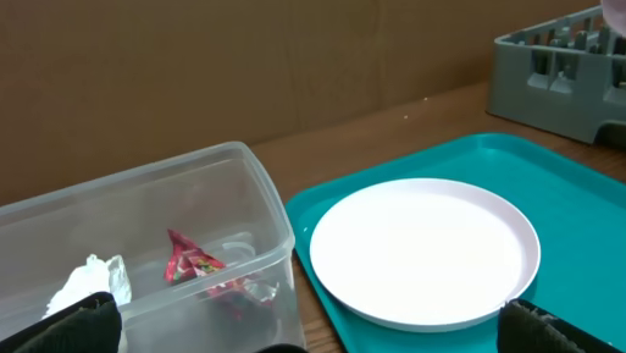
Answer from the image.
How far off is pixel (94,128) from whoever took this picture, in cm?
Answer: roughly 54.9 cm
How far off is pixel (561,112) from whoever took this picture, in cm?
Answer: roughly 49.8 cm
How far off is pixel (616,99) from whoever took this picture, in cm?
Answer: roughly 43.4 cm
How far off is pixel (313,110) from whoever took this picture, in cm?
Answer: roughly 63.2 cm
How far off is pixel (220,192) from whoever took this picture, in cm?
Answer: roughly 38.2 cm
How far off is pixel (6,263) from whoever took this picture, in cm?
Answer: roughly 34.4 cm
